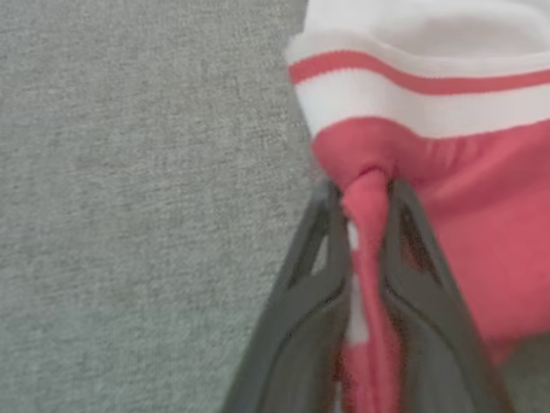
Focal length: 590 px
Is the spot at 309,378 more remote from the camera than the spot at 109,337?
no
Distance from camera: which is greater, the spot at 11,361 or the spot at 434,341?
the spot at 11,361
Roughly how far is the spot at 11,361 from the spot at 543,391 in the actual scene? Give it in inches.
roughly 3.8 inches
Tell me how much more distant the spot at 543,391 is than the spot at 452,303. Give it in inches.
roughly 1.0 inches
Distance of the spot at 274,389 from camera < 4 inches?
yes
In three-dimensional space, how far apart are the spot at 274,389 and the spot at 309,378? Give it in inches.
roughly 0.2 inches
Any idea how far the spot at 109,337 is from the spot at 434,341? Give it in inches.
roughly 2.7 inches
